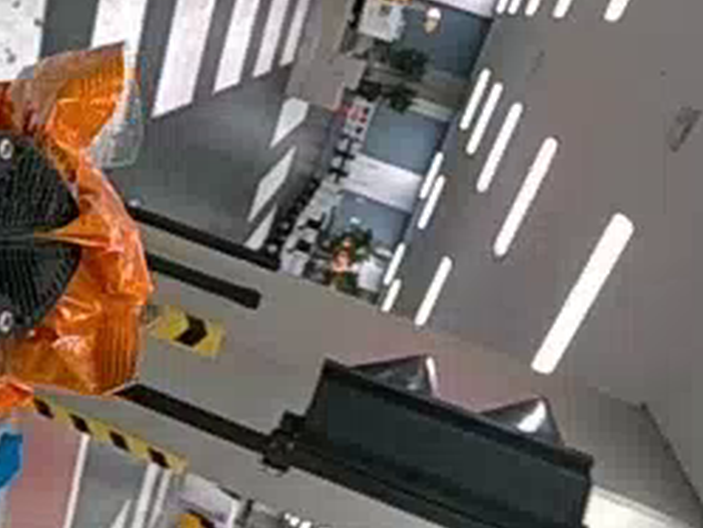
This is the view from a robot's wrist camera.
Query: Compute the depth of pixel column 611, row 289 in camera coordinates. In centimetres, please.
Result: Approx. 384.7 cm.
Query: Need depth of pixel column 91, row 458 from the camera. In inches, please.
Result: Approx. 163.8 in.
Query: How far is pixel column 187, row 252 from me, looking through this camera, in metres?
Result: Approx. 2.941 m.
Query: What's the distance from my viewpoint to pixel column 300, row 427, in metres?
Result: Approx. 1.600 m.
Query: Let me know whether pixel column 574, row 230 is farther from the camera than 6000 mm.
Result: No.
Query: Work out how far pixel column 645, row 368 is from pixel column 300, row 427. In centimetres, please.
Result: Approx. 221.0 cm.
